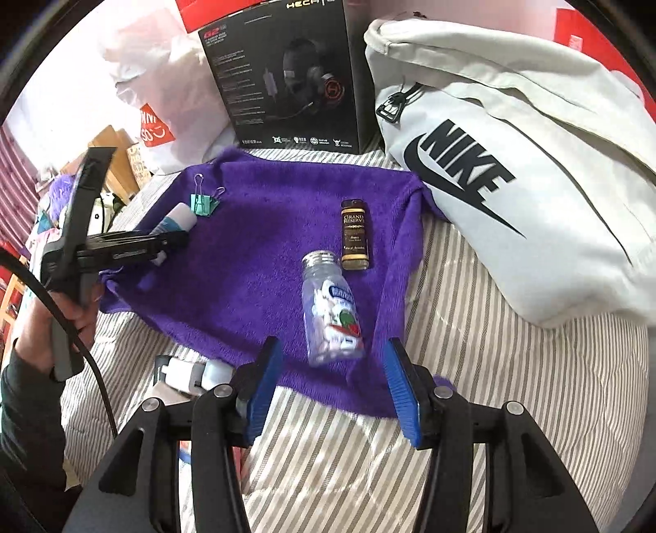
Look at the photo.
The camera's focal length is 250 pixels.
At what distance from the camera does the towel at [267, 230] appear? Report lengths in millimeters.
It's 254 mm away.

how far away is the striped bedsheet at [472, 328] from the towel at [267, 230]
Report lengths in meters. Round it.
roughly 0.22 m

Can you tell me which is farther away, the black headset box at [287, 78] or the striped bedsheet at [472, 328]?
The black headset box, I'd say.

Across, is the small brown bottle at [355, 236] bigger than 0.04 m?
no

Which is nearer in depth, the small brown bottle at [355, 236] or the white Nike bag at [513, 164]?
That's the white Nike bag.

